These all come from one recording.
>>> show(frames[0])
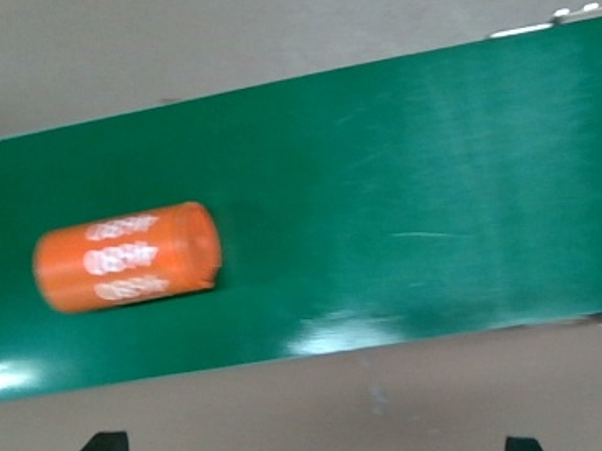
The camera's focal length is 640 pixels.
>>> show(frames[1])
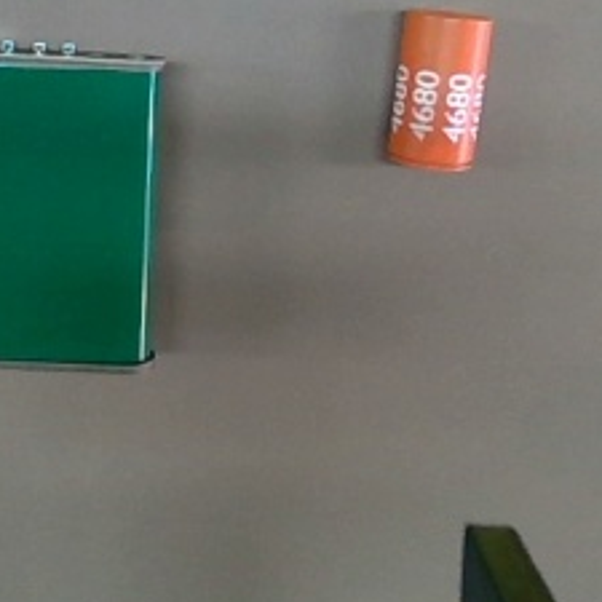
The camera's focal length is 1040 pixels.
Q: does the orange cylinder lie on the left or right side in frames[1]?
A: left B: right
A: B
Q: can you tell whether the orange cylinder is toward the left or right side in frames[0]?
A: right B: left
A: B
